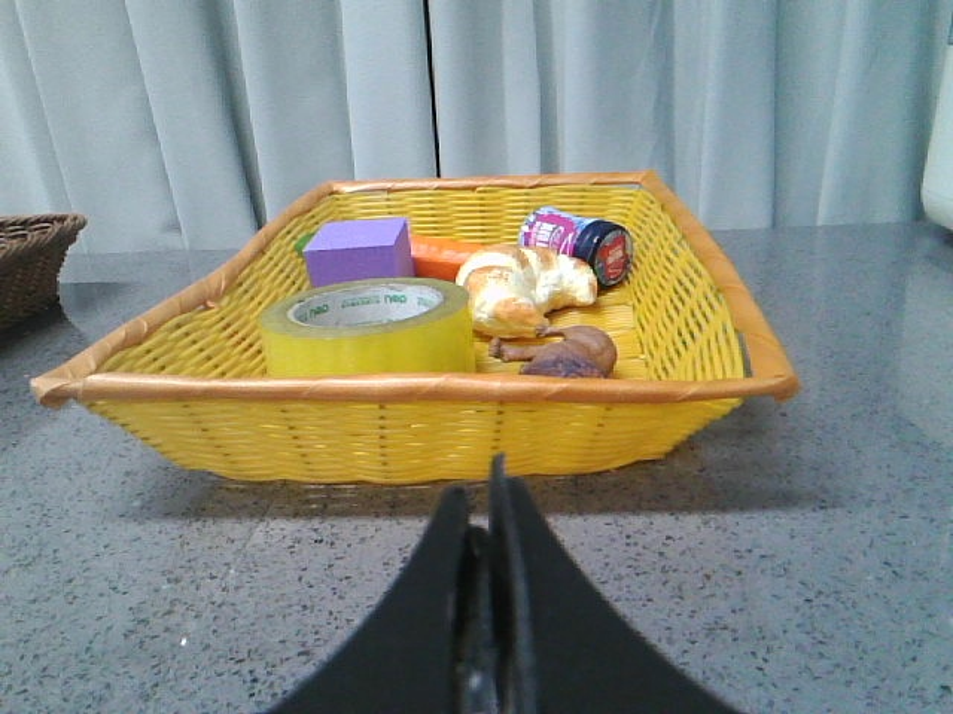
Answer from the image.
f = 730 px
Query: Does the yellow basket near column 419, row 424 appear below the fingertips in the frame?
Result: No.
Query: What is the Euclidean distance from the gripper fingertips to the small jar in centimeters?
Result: 41.8 centimetres away.
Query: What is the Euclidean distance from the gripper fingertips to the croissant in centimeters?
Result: 35.2 centimetres away.
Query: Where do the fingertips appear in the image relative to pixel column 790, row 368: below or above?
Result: In the image, the fingertips are below pixel column 790, row 368.
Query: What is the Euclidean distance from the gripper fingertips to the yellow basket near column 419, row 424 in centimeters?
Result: 17.1 centimetres away.
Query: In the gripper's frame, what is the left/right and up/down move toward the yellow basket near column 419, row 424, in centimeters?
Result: The gripper should go 2.5 centimetres to the left and 6.0 centimetres down.
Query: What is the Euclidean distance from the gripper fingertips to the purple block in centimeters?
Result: 37.2 centimetres away.
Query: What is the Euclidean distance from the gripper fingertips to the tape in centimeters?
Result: 23.8 centimetres away.
